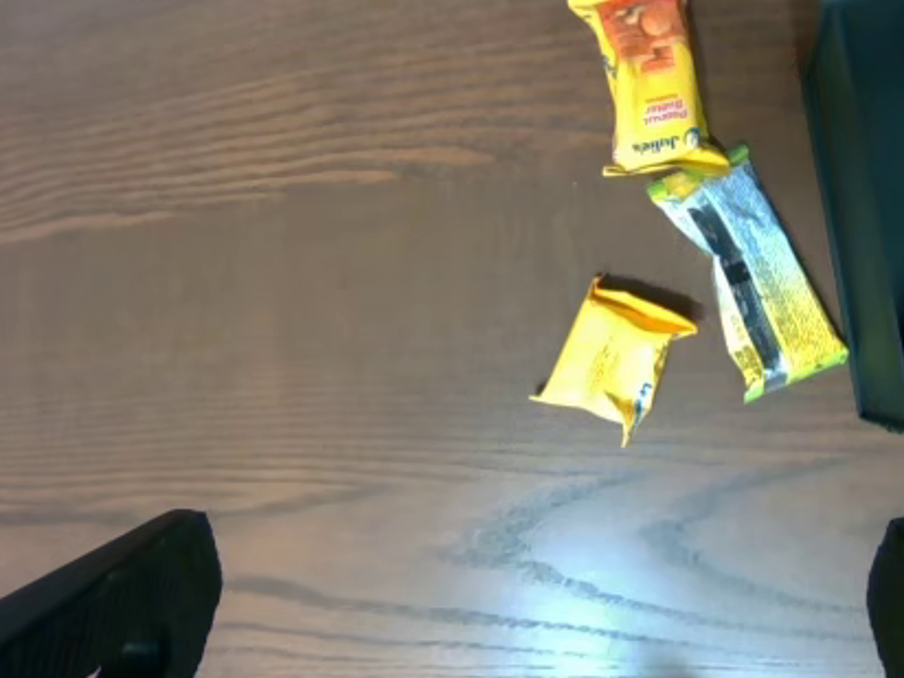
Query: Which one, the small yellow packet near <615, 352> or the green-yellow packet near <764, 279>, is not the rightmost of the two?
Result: the small yellow packet
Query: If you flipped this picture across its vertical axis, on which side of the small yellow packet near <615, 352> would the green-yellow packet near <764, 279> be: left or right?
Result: left
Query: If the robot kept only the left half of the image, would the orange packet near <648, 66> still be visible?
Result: no
